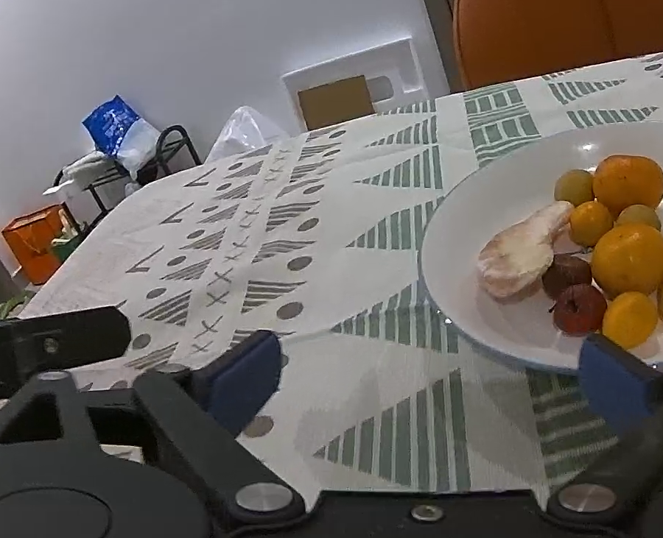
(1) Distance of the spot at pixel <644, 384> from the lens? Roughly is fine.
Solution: approx. 0.09 meters
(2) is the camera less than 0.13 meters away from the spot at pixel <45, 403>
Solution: yes
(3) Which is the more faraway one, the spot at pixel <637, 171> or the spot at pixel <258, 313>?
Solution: the spot at pixel <258, 313>
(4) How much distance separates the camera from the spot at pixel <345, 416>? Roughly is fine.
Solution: approx. 0.27 meters
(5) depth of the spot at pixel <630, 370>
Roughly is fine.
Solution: approx. 0.09 meters
